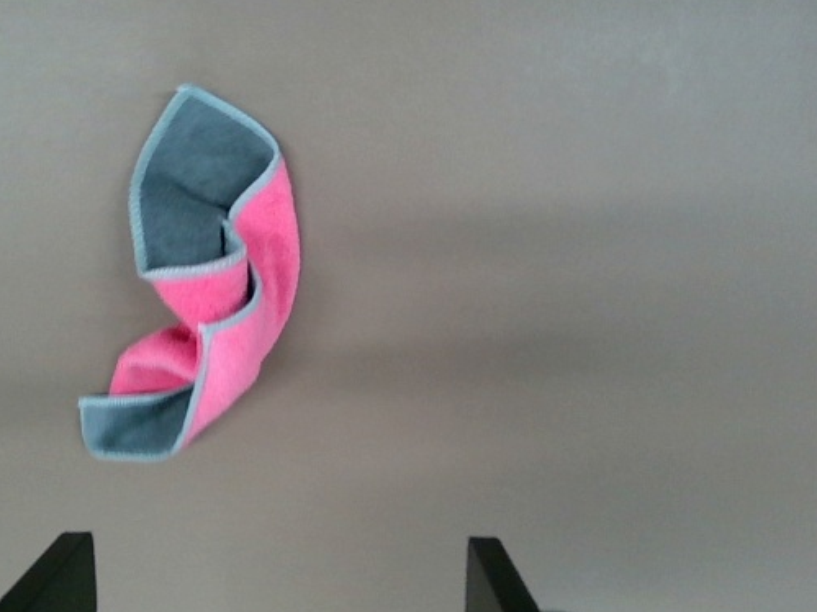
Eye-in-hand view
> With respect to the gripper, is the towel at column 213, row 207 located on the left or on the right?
left
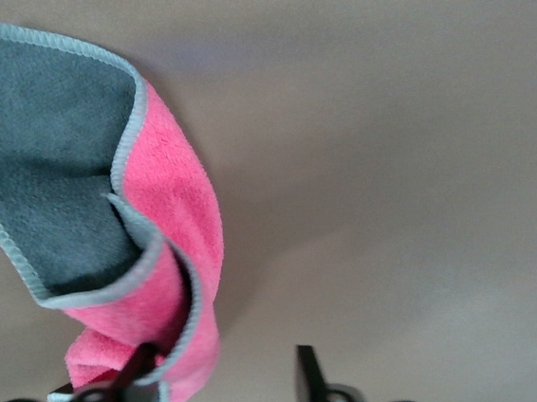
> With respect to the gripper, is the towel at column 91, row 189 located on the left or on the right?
left
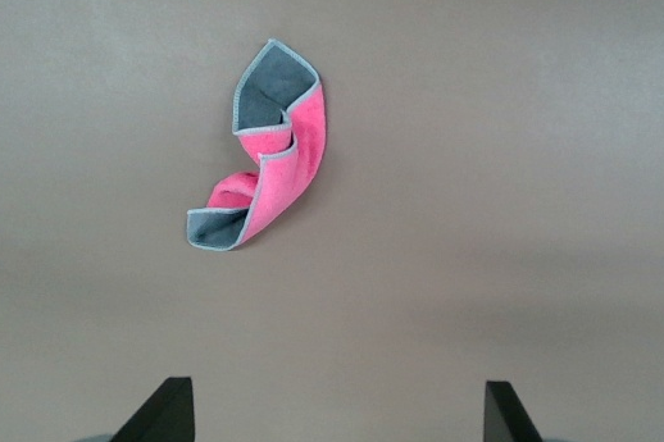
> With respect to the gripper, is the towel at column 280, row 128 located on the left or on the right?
left
